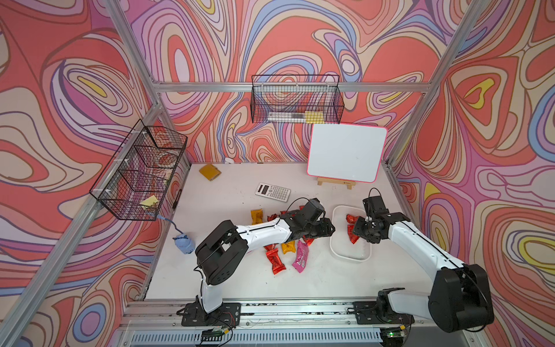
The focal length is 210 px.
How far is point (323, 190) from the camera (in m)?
1.106
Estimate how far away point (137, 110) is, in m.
0.835
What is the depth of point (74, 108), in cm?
57.7
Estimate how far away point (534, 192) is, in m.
0.556
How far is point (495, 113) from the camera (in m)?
0.652
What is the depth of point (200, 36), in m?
0.788
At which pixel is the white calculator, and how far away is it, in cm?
(279, 193), 107.3 cm
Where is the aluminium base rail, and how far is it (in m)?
(310, 323), 0.741 m
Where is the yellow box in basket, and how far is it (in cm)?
(312, 117), 83.6 cm
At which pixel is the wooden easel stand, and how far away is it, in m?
(349, 183), 1.066 m
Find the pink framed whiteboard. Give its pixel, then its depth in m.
(340, 151), 1.032 m
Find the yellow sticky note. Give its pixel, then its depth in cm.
(151, 199), 73.4 cm
